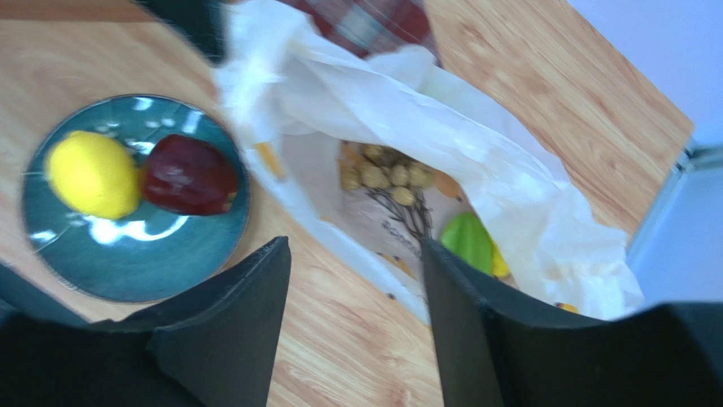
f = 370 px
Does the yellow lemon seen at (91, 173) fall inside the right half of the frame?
no
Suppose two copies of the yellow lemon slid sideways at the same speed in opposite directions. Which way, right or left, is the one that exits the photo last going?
right
